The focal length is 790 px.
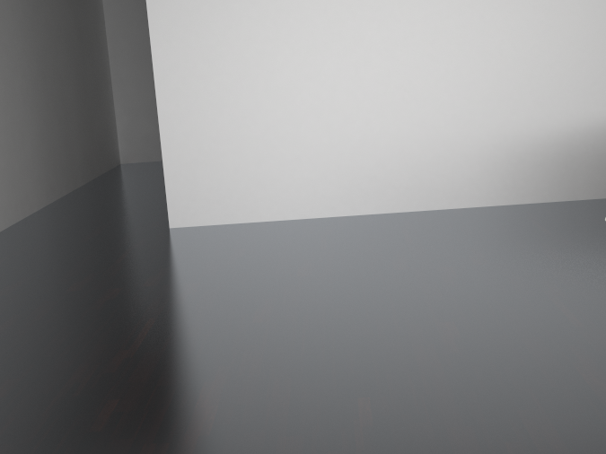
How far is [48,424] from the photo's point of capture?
9.22 feet

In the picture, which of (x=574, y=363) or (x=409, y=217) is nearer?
(x=574, y=363)

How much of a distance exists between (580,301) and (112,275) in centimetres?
259

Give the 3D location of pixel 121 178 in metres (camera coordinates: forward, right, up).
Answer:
(8.53, -1.97, 0.52)

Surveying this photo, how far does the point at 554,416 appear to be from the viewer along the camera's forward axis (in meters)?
2.59

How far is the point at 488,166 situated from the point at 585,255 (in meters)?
1.48

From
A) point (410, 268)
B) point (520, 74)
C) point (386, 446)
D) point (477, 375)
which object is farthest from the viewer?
point (520, 74)

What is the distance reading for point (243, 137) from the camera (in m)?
5.69

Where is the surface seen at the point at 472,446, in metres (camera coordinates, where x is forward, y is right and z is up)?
(2.45, 0.51, -0.66)

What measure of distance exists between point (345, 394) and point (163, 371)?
2.55 ft

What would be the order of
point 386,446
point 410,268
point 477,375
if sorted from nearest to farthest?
point 386,446 → point 477,375 → point 410,268

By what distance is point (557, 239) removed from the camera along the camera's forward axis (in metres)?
4.72

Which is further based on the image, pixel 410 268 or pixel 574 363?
pixel 410 268

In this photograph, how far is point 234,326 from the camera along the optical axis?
3.66 m

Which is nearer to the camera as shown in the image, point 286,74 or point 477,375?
point 477,375

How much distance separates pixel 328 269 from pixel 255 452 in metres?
2.02

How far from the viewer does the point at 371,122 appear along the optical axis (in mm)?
5644

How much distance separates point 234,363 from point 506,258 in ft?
6.12

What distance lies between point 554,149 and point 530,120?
0.90ft

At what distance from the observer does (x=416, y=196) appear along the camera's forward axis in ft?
18.9

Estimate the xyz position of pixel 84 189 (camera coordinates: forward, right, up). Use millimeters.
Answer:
(7988, -2212, 380)

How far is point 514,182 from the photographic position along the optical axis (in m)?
5.71

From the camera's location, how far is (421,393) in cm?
283
